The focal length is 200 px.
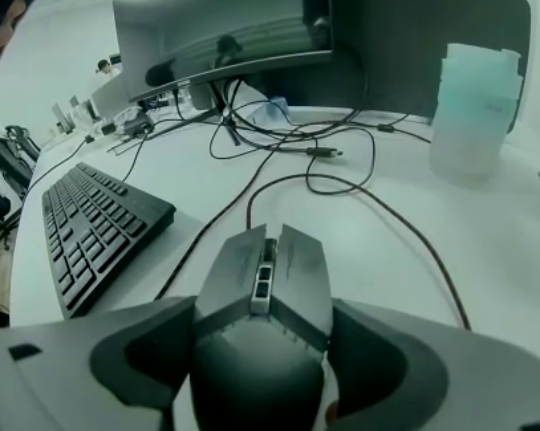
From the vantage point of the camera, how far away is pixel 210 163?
27.2cm

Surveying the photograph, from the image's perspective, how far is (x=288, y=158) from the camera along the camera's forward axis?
0.820ft

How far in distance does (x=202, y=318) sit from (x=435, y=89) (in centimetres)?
42.6

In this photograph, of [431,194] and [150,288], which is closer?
[150,288]

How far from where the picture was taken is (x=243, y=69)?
0.278 meters

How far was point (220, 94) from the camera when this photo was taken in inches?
16.91

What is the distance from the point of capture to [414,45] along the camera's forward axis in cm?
21.3

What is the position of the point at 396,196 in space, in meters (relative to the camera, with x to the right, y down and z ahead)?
(0.119, -0.016, 0.170)

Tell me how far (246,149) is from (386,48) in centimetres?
29.5

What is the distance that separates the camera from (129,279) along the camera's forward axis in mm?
139

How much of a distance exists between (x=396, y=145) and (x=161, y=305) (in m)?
0.311

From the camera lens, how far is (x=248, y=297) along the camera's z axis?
74 mm

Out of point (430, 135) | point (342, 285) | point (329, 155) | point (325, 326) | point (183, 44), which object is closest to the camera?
point (325, 326)

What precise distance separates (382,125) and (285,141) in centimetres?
16.5

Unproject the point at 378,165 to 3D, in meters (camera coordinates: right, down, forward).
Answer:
(0.128, -0.058, 0.212)

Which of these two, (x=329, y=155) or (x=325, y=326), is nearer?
(x=325, y=326)

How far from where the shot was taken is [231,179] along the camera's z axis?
0.758 ft

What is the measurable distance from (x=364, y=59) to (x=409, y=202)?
28.7 centimetres

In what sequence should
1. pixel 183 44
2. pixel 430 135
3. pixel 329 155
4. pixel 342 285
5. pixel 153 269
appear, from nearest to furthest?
pixel 342 285
pixel 153 269
pixel 329 155
pixel 430 135
pixel 183 44

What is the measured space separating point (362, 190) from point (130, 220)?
210 millimetres

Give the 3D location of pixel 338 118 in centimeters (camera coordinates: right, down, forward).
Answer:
(13.0, -18.0, 33.8)

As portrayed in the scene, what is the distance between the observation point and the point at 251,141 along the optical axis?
0.992 ft

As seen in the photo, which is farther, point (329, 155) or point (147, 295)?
point (329, 155)
